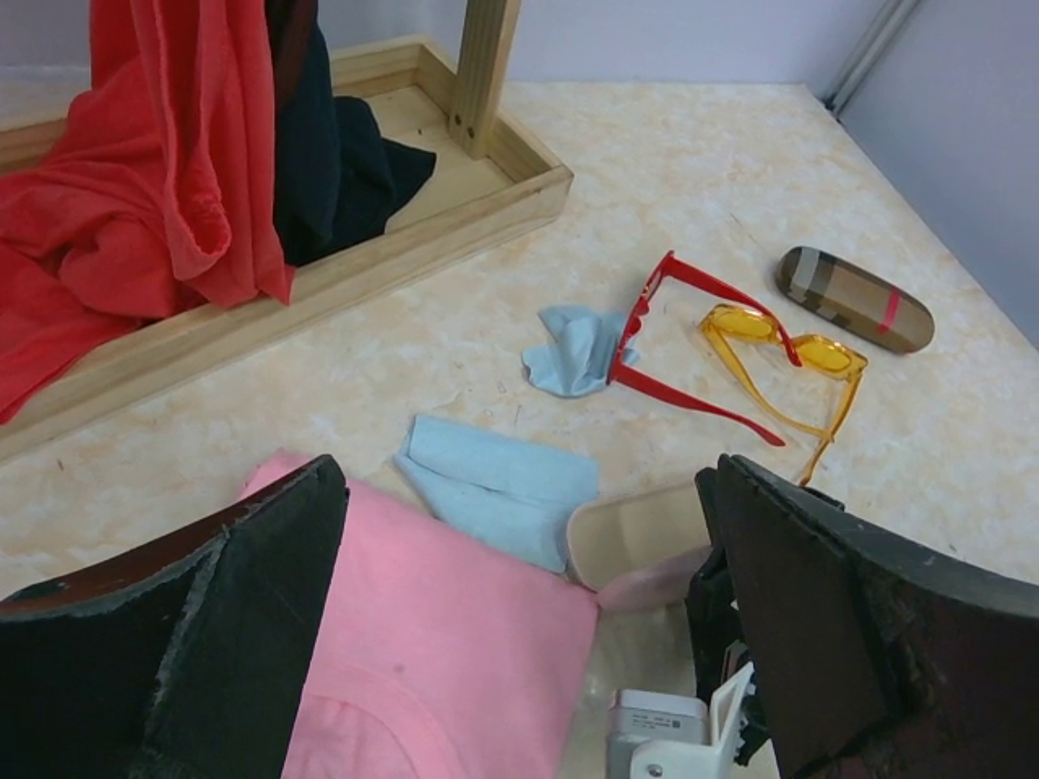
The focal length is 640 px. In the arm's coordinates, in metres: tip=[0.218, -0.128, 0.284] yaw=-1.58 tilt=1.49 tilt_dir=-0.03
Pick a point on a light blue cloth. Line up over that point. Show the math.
Light blue cloth: at (510, 494)
Going straight down, the gripper lands at: (429, 681)
Offset right in the image: about 0.046 m
Offset up in the image: about 0.126 m
Image right, in the arm's axes = (cos(yaw), sin(yaw)) = (cos(-1.58), sin(-1.58)) = (-0.009, -1.000)
Image up, in the arm's axes = (-sin(yaw), cos(yaw)) = (1.000, -0.009)
Move = offset right * image right + offset up * image up = 0.046 * (-0.009, -1.000) + 0.126 * (1.000, -0.009) = (0.126, -0.047) m
Goal = tip + move = (0.218, -0.128) + (0.126, -0.047) = (0.344, -0.175) m
Length of the move = sqrt(0.126^2 + (-0.047)^2) = 0.134 m
Lined up to begin with (within 0.02 m)? 0.134 >= 0.02, so no
